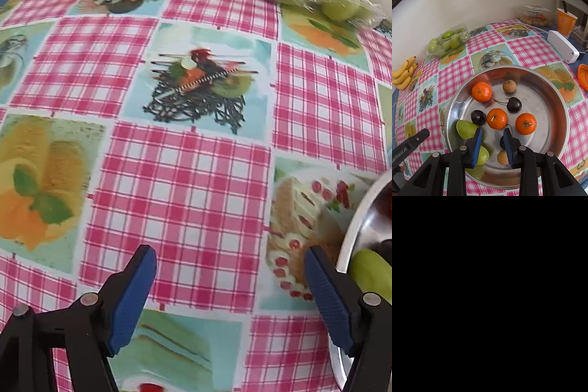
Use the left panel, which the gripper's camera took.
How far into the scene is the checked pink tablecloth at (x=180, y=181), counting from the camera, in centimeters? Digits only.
17.8
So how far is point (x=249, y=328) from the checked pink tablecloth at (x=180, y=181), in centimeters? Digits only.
11.5
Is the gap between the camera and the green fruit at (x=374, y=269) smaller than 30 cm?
Yes.
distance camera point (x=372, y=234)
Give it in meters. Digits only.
0.174
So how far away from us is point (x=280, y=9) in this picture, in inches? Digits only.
9.2
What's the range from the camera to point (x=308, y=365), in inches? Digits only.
5.9
